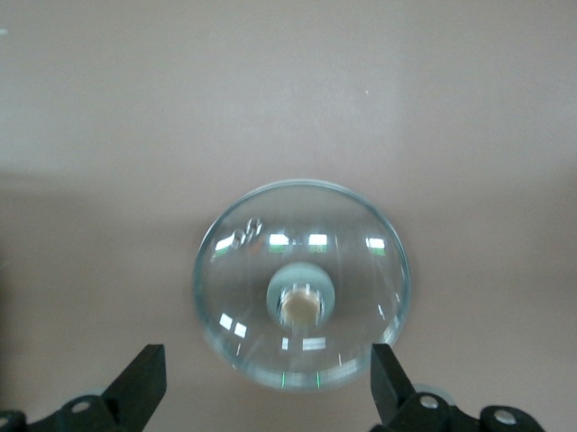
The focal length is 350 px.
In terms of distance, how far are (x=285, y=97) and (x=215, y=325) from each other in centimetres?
25.9

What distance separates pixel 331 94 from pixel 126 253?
0.916 feet

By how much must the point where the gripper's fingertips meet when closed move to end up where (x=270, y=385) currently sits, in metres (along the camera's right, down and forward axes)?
(-0.013, 0.130, 0.238)

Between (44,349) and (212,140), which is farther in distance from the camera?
(44,349)

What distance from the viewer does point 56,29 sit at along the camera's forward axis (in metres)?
0.35

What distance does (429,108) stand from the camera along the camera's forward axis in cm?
36.1

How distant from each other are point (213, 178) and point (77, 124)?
15.2 cm

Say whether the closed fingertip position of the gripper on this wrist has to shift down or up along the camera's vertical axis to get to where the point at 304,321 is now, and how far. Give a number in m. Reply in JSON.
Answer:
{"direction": "down", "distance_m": 0.037}

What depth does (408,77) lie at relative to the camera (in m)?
0.36

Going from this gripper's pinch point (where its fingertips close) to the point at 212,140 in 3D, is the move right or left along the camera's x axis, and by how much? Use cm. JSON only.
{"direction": "left", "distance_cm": 7.3}

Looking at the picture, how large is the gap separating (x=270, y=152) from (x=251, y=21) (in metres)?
0.13

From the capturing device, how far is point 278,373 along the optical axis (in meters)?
0.40

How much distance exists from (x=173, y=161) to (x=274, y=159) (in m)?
0.11

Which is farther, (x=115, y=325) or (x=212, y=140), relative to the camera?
(x=115, y=325)

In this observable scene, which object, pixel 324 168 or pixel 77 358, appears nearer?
pixel 324 168

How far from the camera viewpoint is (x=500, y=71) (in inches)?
13.99

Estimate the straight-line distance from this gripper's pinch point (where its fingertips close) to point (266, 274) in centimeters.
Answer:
22.2

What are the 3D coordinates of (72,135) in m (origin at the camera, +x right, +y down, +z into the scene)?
(-0.231, -0.089, 0.366)

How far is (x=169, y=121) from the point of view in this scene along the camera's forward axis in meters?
0.36

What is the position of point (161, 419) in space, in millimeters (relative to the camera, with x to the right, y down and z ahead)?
(-154, 239, 413)

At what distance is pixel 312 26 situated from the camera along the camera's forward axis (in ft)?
1.15

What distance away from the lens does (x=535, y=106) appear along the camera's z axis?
0.36m

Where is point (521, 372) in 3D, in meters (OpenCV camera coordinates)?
(0.268, 0.178, 0.403)

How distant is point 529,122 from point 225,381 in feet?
1.44

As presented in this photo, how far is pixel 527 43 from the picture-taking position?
35.1 centimetres
